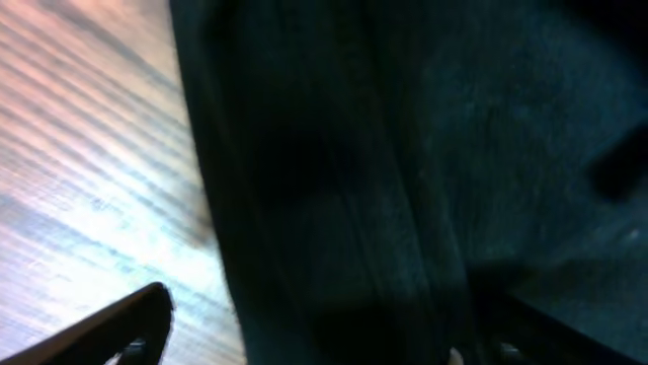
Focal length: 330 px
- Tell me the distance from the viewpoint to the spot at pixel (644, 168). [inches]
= 4.7
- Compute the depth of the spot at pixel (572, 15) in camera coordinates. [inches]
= 4.1
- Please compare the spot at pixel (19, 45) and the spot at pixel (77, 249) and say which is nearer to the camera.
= spot at pixel (19, 45)
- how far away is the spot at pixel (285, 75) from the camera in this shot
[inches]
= 4.0
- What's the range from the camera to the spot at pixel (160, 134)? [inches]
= 4.0
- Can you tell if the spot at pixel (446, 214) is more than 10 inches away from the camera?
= No.
